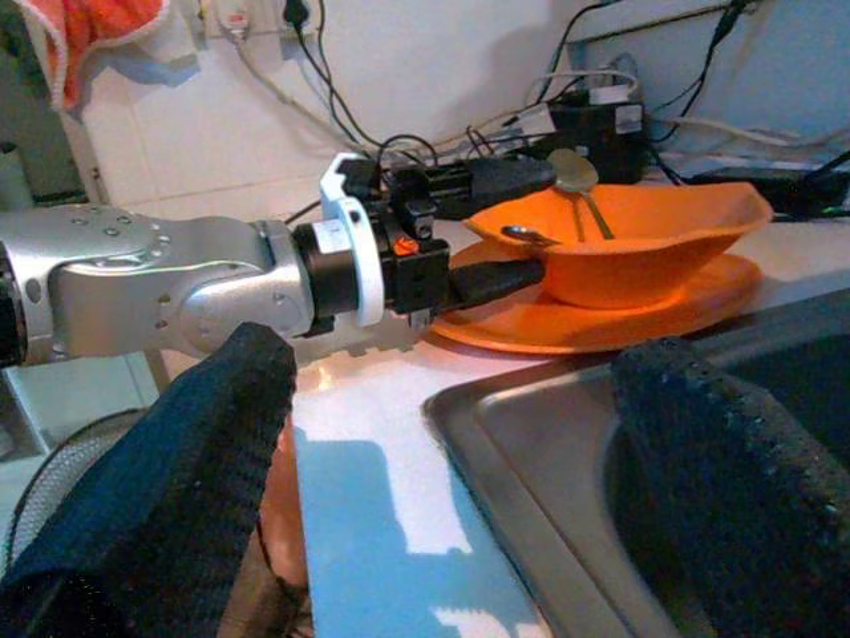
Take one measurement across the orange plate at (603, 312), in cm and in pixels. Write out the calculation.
True span ≈ 18.6 cm
Endpoints: (449, 338), (756, 287)
Span in the image = √((756 - 449)² + (338 - 287)²) = 311 px
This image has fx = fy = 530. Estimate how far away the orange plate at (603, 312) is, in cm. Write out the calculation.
Distance = focal length · true span / span in the image = 530 · 18.6 / 311 = 31.7 cm
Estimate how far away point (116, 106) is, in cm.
71.6
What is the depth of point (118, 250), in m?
0.21
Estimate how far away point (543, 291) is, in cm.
34.5
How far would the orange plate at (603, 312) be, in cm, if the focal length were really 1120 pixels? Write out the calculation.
Distance = focal length · true span / span in the image = 1120 · 18.6 / 311 = 67.0 cm
